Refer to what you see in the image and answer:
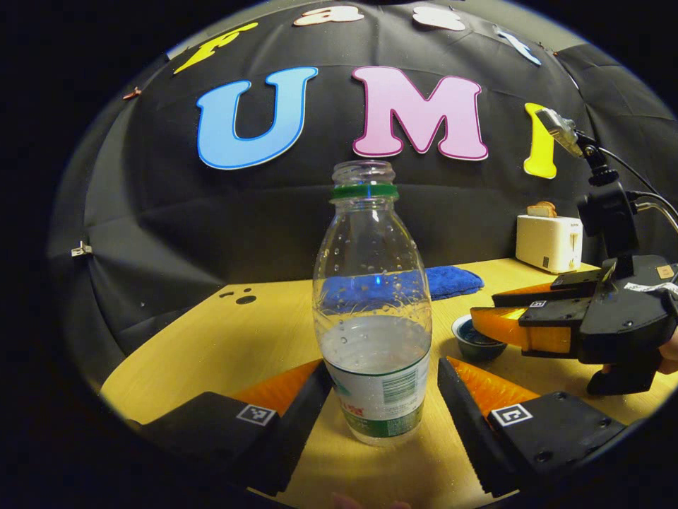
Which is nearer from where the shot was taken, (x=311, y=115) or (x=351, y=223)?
(x=351, y=223)

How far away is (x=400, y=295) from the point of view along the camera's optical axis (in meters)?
0.097

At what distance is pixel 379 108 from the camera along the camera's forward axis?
1.403 ft

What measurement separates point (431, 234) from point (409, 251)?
20.03 inches

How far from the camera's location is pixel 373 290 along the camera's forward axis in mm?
97

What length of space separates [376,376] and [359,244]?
75 millimetres

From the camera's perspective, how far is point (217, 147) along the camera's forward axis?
44.9cm

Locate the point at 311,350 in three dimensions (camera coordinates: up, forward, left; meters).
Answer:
(-0.158, 0.308, 0.046)

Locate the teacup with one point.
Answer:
(477, 341)

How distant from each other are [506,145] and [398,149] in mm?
337

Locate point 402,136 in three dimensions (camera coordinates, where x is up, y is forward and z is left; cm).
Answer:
(31.3, 45.4, -13.2)

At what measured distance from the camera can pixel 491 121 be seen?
41.9 cm

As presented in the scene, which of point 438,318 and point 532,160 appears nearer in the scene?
point 438,318

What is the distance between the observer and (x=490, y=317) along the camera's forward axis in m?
0.186

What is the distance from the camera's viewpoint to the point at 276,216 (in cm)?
53.8

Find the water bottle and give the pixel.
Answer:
(374, 311)

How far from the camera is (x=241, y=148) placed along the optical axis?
1.486 ft

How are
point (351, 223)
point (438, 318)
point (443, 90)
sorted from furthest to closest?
point (443, 90), point (438, 318), point (351, 223)

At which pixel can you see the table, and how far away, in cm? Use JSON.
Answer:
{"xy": [224, 339], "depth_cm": 35.0}

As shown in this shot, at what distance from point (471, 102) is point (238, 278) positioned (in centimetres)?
86.1
